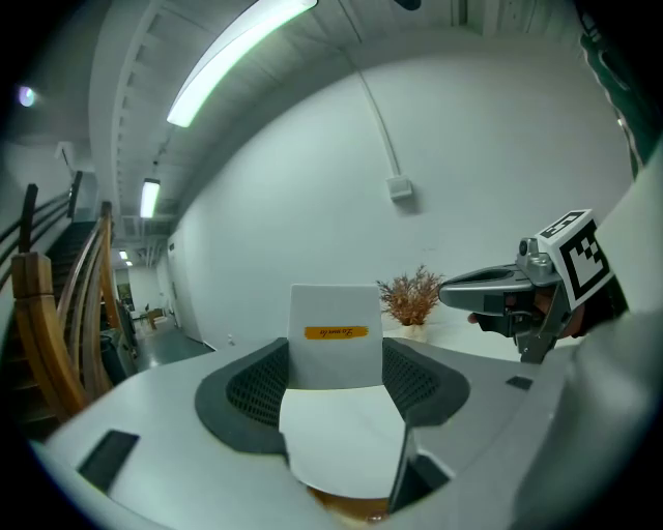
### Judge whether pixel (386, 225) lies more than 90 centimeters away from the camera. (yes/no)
no

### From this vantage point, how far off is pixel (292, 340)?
9.3 centimeters

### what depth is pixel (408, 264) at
61.4 centimeters

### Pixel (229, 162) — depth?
115.5 centimeters

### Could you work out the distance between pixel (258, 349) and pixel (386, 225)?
66.0 centimeters

